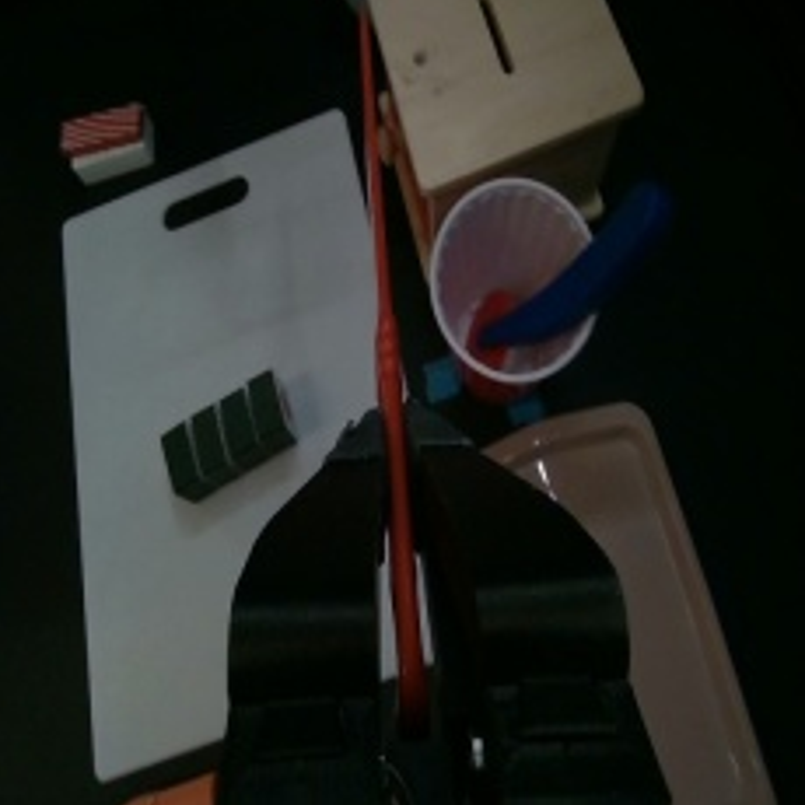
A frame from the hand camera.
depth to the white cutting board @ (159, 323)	48 centimetres
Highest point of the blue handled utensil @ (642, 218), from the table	16 centimetres
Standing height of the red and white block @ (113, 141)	3 centimetres
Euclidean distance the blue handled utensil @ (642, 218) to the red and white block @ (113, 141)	44 centimetres
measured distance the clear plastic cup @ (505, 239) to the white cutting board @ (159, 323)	30 centimetres
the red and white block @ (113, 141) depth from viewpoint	50 centimetres
